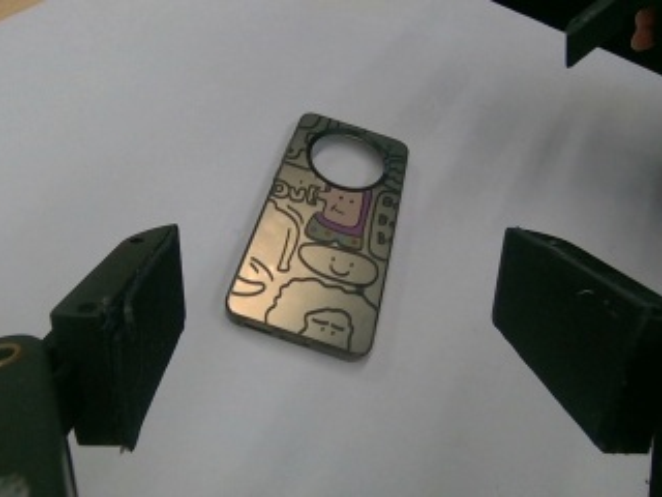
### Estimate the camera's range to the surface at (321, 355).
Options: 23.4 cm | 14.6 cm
23.4 cm

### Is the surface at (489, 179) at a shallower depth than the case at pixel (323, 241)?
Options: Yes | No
No

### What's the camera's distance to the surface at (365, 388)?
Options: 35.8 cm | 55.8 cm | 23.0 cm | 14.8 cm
23.0 cm

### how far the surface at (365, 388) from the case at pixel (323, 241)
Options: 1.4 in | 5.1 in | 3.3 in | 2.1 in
3.3 in

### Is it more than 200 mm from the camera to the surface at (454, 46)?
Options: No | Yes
Yes

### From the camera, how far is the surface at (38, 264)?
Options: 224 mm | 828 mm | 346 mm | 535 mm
224 mm

